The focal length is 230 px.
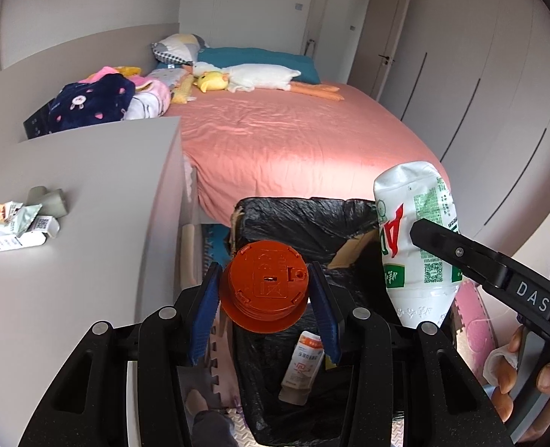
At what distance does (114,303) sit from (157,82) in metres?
1.018

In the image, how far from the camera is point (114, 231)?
210 millimetres

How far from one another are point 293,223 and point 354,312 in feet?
1.164

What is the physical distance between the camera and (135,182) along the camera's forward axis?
263 mm

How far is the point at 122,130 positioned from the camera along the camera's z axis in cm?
34.1

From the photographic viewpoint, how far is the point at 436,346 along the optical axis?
5.5 centimetres

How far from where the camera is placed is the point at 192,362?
63 millimetres

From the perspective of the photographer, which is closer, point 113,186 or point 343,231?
point 113,186

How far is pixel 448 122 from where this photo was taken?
60.94 inches

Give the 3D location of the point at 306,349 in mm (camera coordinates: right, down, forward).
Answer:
(64, 248, 411)

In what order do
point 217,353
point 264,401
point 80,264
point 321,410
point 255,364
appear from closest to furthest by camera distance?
point 80,264
point 264,401
point 255,364
point 321,410
point 217,353

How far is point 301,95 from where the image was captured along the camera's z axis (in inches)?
56.98

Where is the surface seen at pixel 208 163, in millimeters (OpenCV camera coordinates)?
(-247, -223, 817)

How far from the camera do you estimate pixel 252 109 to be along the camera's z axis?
1.140 m

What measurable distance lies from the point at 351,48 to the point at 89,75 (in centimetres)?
415.7

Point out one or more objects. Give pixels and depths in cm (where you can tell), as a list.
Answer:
- white carton (12, 240)
- grey desk (95, 222): 21.0 cm
- small orange-and-white carton (303, 365): 38.8 cm
- pink-covered bed (295, 143): 97.1 cm
- black-lined trash box (303, 222): 43.2 cm

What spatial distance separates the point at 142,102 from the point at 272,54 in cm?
140.4

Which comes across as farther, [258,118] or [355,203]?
[258,118]
